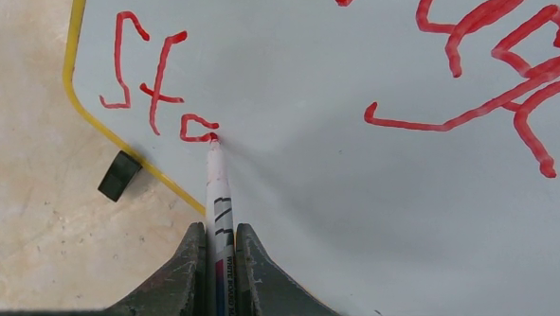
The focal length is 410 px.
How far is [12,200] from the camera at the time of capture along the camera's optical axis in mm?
229

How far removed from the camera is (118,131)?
0.696ft

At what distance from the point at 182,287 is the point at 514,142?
11.1cm

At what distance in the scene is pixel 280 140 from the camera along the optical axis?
0.565 feet

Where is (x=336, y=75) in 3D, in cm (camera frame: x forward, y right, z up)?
(14.6, 1.9, 2.8)

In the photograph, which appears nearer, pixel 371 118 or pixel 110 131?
pixel 371 118

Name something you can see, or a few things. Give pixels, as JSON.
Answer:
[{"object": "marker", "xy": [219, 187]}]

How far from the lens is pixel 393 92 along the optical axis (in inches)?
5.55

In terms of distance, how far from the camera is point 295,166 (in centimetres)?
17.7

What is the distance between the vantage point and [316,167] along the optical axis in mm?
173

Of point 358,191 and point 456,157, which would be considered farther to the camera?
point 358,191

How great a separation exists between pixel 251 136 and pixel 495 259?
4.20 inches

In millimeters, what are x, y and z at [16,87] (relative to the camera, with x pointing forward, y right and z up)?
(235, -160, 43)

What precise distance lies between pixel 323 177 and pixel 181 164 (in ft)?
0.252

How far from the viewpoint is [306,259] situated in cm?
21.1

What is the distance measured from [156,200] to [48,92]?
0.093 metres

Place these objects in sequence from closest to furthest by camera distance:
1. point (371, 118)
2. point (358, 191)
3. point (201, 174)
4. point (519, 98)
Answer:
point (519, 98) < point (371, 118) < point (358, 191) < point (201, 174)

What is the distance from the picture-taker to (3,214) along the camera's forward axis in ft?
0.745
